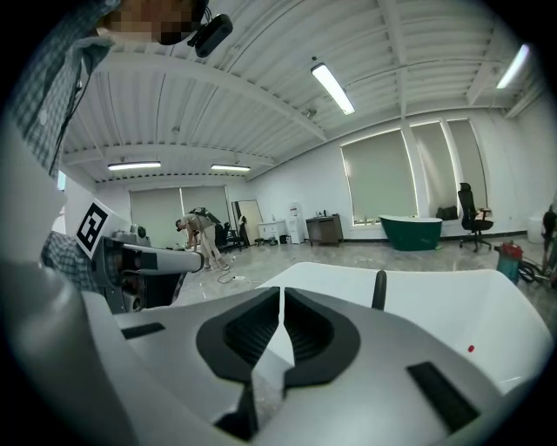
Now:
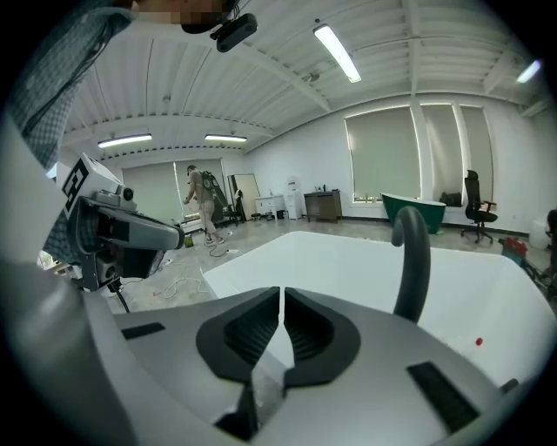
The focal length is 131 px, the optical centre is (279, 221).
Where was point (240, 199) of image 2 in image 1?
[244, 225]
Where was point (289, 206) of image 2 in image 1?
[291, 231]
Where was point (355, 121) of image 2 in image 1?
[350, 148]
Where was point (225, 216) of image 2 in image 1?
[229, 241]
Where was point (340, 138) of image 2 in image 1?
[337, 165]
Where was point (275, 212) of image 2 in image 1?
[278, 238]
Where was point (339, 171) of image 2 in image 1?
[338, 196]
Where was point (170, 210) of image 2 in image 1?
[174, 234]
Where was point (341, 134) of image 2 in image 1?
[338, 161]
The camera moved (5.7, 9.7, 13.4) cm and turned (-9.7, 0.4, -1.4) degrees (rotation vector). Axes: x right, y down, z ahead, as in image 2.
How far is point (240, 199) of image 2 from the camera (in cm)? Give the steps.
In image 1: (244, 225)
Lens distortion: small
Without the rotation = (244, 225) rotated by (9.7, -0.4, 1.4) degrees = (243, 202)
Parallax in x = 243 - 240 = 3 px, too small to triangulate
Depth ≈ 478.1 cm
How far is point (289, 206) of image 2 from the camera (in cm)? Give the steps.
In image 1: (291, 231)
Lens distortion: small
Without the rotation = (291, 231) rotated by (9.7, -0.4, 1.4) degrees = (290, 209)
Parallax in y = 209 - 206 = 3 px, too small to triangulate
Depth ≈ 420.5 cm
